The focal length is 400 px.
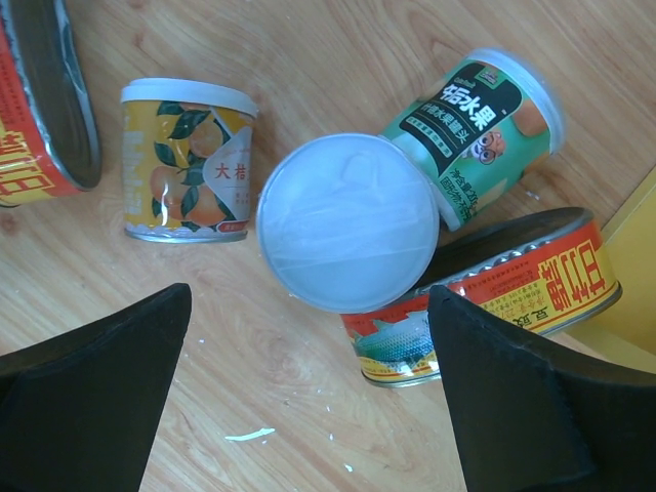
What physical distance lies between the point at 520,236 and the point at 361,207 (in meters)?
0.091

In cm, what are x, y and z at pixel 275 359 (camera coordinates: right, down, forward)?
(-3.3, 7.7, 26.3)

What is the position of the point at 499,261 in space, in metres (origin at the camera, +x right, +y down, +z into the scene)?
(0.082, 0.009, 0.186)

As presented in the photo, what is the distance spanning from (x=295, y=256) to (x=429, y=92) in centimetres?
11.1

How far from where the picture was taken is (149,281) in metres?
0.256

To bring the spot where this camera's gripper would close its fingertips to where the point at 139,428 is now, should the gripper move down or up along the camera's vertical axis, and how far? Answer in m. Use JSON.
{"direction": "down", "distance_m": 0.033}

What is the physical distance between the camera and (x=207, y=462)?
0.899 ft

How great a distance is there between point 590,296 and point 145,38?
11.08 inches

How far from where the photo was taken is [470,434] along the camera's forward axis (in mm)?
107

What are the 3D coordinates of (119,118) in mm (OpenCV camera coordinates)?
(-126, -76, 242)

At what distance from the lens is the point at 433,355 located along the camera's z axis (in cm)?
19.1

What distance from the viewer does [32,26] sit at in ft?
0.631

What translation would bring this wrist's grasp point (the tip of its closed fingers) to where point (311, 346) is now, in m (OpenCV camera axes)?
(-0.003, 0.049, 0.113)

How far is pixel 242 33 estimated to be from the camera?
0.771ft

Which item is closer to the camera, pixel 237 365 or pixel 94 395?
pixel 94 395

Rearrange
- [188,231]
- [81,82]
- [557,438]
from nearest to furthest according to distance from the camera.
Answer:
[557,438] < [188,231] < [81,82]

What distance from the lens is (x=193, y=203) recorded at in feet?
0.614

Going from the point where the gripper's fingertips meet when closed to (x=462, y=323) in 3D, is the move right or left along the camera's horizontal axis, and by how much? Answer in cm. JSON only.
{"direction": "right", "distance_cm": 4.6}

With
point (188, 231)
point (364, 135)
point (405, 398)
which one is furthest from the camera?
point (405, 398)

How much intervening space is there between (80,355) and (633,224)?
28.7cm

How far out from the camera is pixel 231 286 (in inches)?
10.10

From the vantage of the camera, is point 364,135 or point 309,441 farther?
point 309,441

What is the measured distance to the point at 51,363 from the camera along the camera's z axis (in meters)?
0.079

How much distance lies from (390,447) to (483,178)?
0.194 meters

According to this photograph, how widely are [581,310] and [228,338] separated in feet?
0.664

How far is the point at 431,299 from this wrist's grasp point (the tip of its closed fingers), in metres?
0.047

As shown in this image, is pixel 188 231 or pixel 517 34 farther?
pixel 517 34
